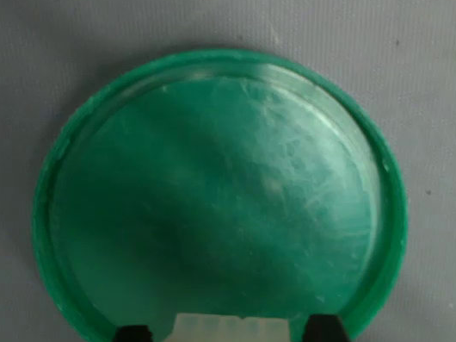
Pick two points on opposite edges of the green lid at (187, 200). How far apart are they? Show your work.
True size: about 8.9 cm
Edge pixels: (33, 206), (405, 193)
Size in pixels = sqrt((405 - 33)^2 + (206 - 193)^2) = 372 px
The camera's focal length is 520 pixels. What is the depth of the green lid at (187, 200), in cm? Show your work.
Distance = focal length * true size / size in pixels = 520 * 8.9 / 372 = 12.4 cm
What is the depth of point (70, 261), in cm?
13.2
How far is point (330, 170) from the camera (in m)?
0.125
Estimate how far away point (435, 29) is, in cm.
11.7
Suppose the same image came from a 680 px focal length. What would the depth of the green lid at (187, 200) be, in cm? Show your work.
Distance = focal length * true size / size in pixels = 680 * 8.9 / 372 = 16.3 cm
